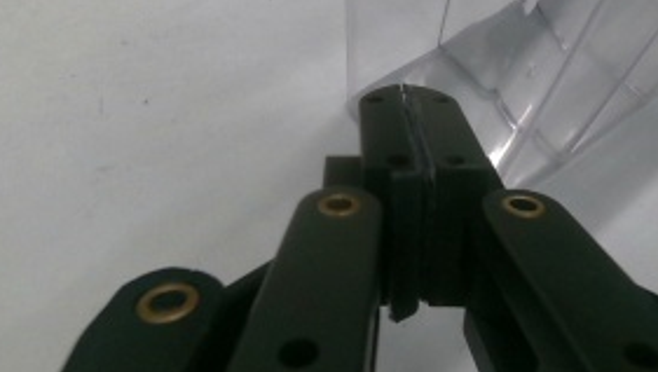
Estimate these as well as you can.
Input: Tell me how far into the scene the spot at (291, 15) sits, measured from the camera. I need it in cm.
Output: 19 centimeters.
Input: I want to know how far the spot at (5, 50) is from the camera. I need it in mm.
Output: 181 millimeters.
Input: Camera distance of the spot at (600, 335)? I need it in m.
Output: 0.05 meters.
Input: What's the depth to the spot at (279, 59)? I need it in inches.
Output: 7 inches.
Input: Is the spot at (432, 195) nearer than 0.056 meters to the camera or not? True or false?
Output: False.
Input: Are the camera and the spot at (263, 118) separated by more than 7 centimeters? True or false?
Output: True.
